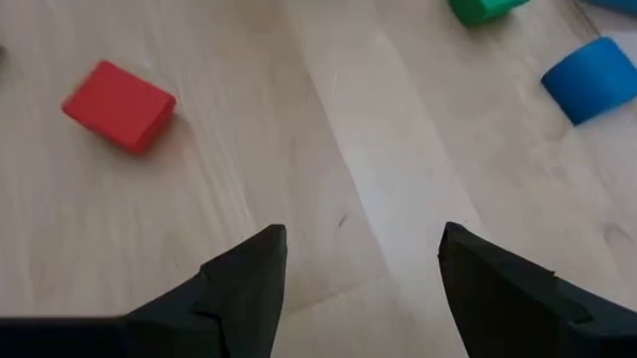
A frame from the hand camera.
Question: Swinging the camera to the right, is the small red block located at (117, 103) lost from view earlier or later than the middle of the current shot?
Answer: earlier

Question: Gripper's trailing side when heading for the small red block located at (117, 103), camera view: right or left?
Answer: right

